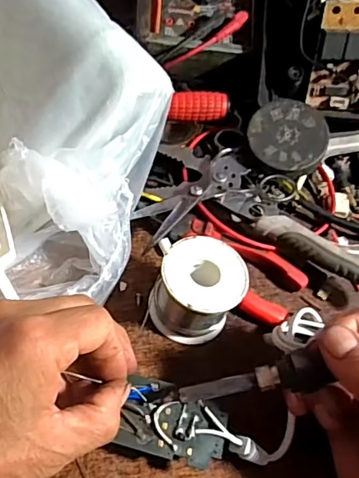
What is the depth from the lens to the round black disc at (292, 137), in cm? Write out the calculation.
Edges: (246, 136), (329, 136)
Physical span across the view ≈ 6.1 cm
Span in the image = 329 - 246 = 83 px
Focal length ≈ 500 px
Depth = focal length * physical span / span in the image = 500 * 6.1 / 83 = 36.7 cm
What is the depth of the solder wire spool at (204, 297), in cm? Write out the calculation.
Edges: (226, 244), (164, 336)
Physical span across the view ≈ 7.1 cm
Span in the image = sqrt((226 - 164)^2 + (336 - 244)^2) = 111 px
Depth = focal length * physical span / span in the image = 500 * 7.1 / 111 = 32.0 cm
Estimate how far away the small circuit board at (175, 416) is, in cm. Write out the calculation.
Edges: (122, 412), (225, 441)
Physical span across the view ≈ 5.9 cm
Span in the image = sqrt((225 - 122)^2 + (441 - 412)^2) = 107 px
Depth = focal length * physical span / span in the image = 500 * 5.9 / 107 = 27.6 cm
